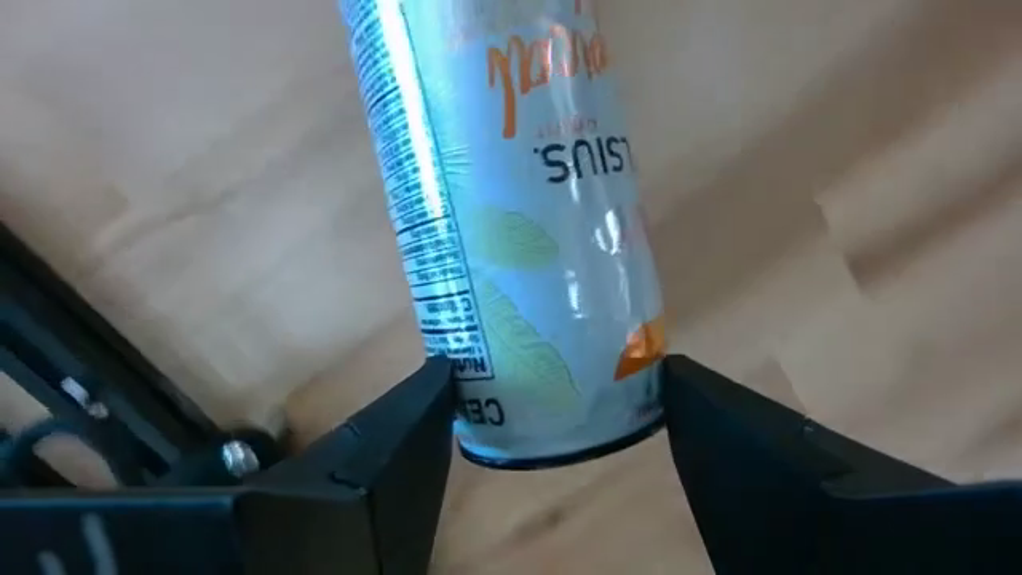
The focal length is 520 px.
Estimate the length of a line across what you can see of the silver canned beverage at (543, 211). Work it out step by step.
True size: about 4.9 cm
Endpoints: (398, 245), (636, 190)
Apparent size = sqrt((636 - 398)^2 + (245 - 190)^2) = 244 px
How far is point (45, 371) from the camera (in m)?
0.153
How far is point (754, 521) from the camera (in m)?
0.073
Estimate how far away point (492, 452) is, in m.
0.100
